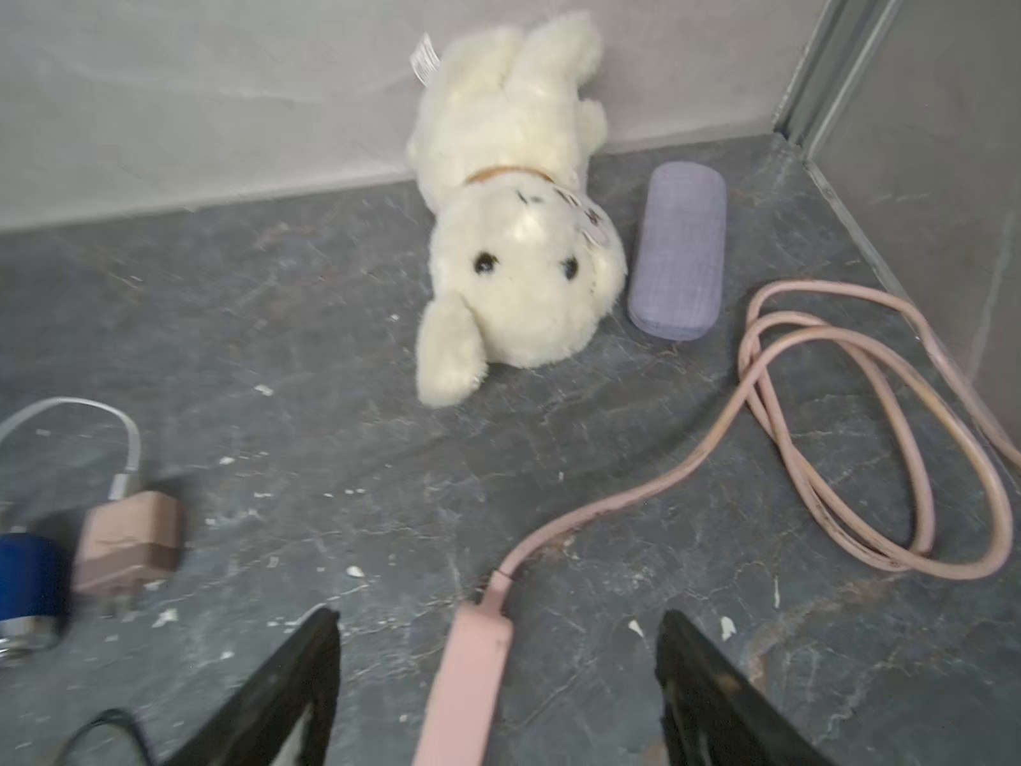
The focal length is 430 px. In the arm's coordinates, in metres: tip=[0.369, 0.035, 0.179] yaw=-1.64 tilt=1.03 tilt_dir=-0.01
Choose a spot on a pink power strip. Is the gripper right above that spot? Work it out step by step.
Pink power strip: at (470, 677)
Spot straight below the gripper: (534, 657)
Gap right in the image ~ -0.027 m
Gap up in the image ~ -0.009 m
Image right, in the arm's axes = (cos(yaw), sin(yaw)) = (cos(-1.64), sin(-1.64)) = (-0.069, -0.998)
Image up, in the arm's axes = (-sin(yaw), cos(yaw)) = (0.998, -0.069)
Move = gap right * image right + gap up * image up = -0.027 * (-0.069, -0.998) + (-0.009) * (0.998, -0.069) = (-0.007, 0.028) m
Goal = tip + move = (0.369, 0.035) + (-0.007, 0.028) = (0.362, 0.063) m
Distance to move = sqrt((-0.007)**2 + 0.028**2) = 0.029 m
Lined up (within 0.02 m)? 0.029 >= 0.02, so no
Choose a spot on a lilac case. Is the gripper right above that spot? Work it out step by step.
Lilac case: at (679, 253)
Spot straight below the gripper: (534, 657)
Gap right in the image ~ 0.114 m
Gap up in the image ~ 0.231 m
Image right, in the arm's axes = (cos(yaw), sin(yaw)) = (cos(-1.64), sin(-1.64)) = (-0.069, -0.998)
Image up, in the arm's axes = (-sin(yaw), cos(yaw)) = (0.998, -0.069)
Move = gap right * image right + gap up * image up = 0.114 * (-0.069, -0.998) + 0.231 * (0.998, -0.069) = (0.223, -0.130) m
Goal = tip + move = (0.369, 0.035) + (0.223, -0.130) = (0.592, -0.095) m
Distance to move = sqrt(0.223**2 + (-0.130)**2) = 0.258 m
Lined up (within 0.02 m)? 0.258 >= 0.02, so no
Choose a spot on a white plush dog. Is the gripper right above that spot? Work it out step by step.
White plush dog: at (510, 232)
Spot straight below the gripper: (534, 657)
Gap right in the image ~ -0.004 m
Gap up in the image ~ 0.195 m
Image right, in the arm's axes = (cos(yaw), sin(yaw)) = (cos(-1.64), sin(-1.64)) = (-0.069, -0.998)
Image up, in the arm's axes = (-sin(yaw), cos(yaw)) = (0.998, -0.069)
Move = gap right * image right + gap up * image up = -0.004 * (-0.069, -0.998) + 0.195 * (0.998, -0.069) = (0.195, -0.009) m
Goal = tip + move = (0.369, 0.035) + (0.195, -0.009) = (0.564, 0.026) m
Distance to move = sqrt(0.195**2 + (-0.009)**2) = 0.195 m
Lined up (within 0.02 m)? 0.195 >= 0.02, so no
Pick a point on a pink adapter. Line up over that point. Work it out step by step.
Pink adapter: at (129, 551)
Spot straight below the gripper: (534, 657)
Gap right in the image ~ -0.230 m
Gap up in the image ~ 0.047 m
Image right, in the arm's axes = (cos(yaw), sin(yaw)) = (cos(-1.64), sin(-1.64)) = (-0.069, -0.998)
Image up, in the arm's axes = (-sin(yaw), cos(yaw)) = (0.998, -0.069)
Move = gap right * image right + gap up * image up = -0.230 * (-0.069, -0.998) + 0.047 * (0.998, -0.069) = (0.063, 0.226) m
Goal = tip + move = (0.369, 0.035) + (0.063, 0.226) = (0.432, 0.261) m
Distance to move = sqrt(0.063**2 + 0.226**2) = 0.235 m
Lined up to begin with (within 0.02 m)? 0.235 >= 0.02, so no
